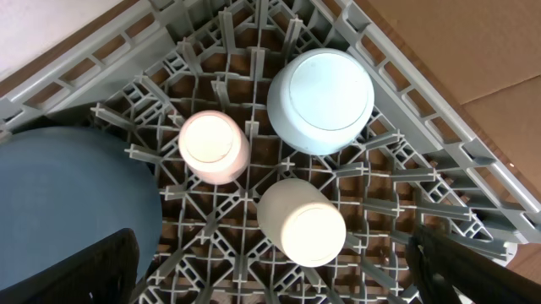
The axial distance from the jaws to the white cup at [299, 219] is 11.1cm.
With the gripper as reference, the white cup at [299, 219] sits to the right.
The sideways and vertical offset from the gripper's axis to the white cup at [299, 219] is 2.5cm right and 7.4cm down.
